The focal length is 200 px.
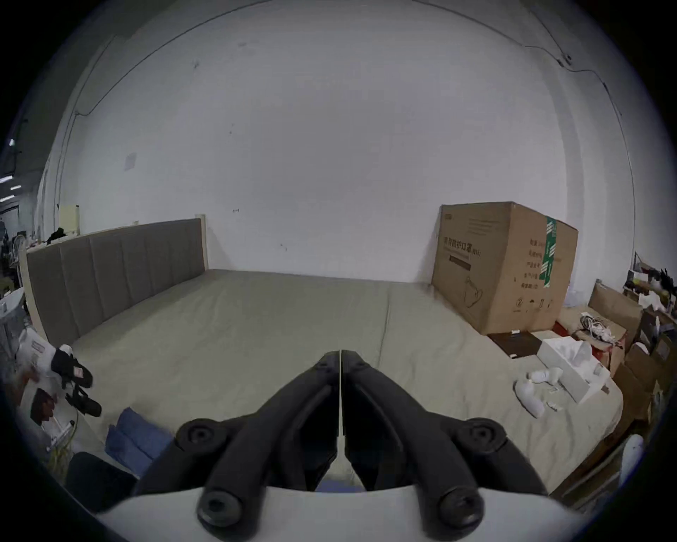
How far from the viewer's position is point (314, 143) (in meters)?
1.016

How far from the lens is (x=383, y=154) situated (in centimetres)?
101.4

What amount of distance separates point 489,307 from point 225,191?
154.5 centimetres

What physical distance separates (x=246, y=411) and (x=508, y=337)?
887mm

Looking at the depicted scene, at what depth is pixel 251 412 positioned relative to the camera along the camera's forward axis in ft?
1.009

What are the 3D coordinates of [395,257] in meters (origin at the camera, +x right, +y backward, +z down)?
(0.344, -1.174, -0.085)

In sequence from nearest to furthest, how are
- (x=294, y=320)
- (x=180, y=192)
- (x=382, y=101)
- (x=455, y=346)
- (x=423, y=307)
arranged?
(x=455, y=346) < (x=294, y=320) < (x=423, y=307) < (x=382, y=101) < (x=180, y=192)

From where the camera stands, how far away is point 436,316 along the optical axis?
754 mm

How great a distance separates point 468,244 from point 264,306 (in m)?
0.931

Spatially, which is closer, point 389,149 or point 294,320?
point 294,320

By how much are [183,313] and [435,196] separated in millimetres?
1405

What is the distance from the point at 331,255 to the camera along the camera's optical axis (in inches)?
46.78

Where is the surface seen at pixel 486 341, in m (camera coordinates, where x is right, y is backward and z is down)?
(0.530, -0.565, 0.251)

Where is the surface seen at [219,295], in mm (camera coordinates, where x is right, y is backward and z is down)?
(-545, -816, 112)

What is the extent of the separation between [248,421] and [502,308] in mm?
841

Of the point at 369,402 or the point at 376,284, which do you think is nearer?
the point at 369,402

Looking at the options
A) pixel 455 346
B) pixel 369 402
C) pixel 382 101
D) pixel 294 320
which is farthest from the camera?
pixel 382 101

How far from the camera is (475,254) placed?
719mm

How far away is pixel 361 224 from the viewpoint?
3.720ft

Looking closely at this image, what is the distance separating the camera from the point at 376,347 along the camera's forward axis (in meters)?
0.555

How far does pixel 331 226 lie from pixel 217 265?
0.846 metres

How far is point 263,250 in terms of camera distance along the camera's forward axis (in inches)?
47.31

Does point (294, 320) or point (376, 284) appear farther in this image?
point (376, 284)
